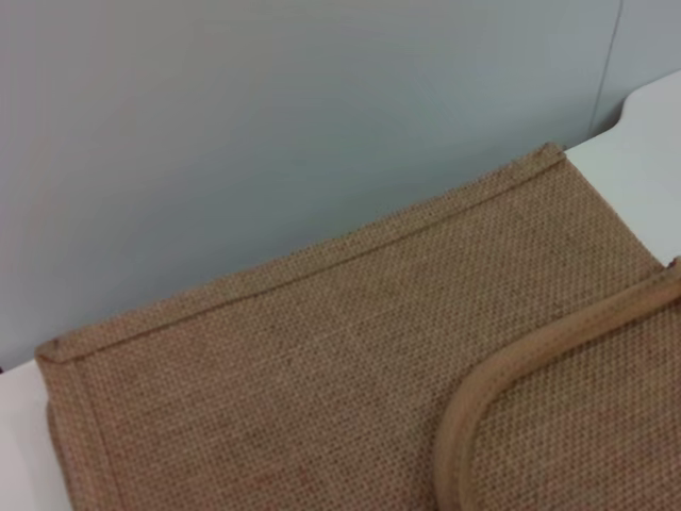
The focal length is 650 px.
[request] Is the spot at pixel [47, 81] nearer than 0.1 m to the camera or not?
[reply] no
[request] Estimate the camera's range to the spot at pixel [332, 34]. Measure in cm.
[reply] Somewhere near 30.4 cm.
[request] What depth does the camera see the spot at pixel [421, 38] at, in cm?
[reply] 33.4 cm.
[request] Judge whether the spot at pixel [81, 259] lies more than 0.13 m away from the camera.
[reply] yes
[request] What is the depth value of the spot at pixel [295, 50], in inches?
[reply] It's about 11.8 in away.
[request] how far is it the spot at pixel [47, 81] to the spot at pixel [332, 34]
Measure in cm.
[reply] I get 12.7 cm.
